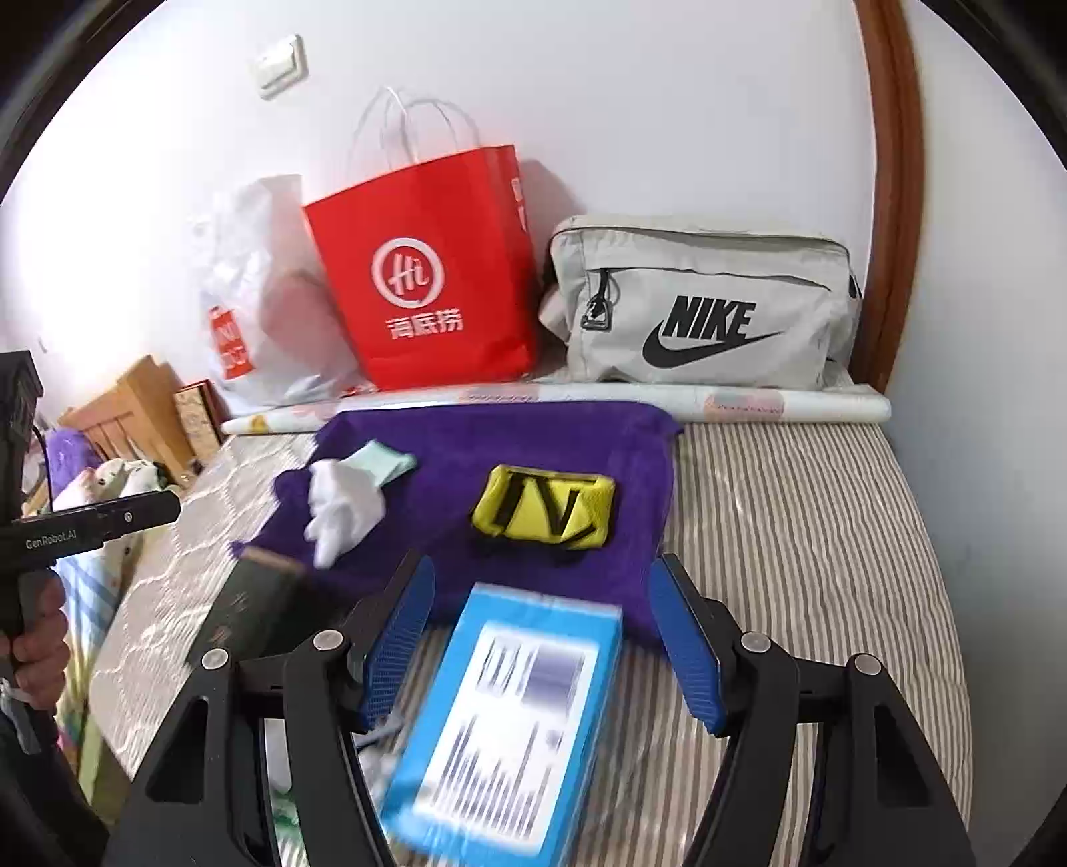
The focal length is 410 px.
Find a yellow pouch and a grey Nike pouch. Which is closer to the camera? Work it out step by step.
Yellow pouch: at (546, 507), depth ~ 32.1 cm
Grey Nike pouch: at (650, 299), depth ~ 36.7 cm
Depths: 32.1 < 36.7
Answer: yellow pouch
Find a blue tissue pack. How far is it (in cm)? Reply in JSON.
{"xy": [491, 781], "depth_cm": 14.5}
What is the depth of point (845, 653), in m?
0.202
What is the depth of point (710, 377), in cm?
37.7
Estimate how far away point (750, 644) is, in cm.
7.0
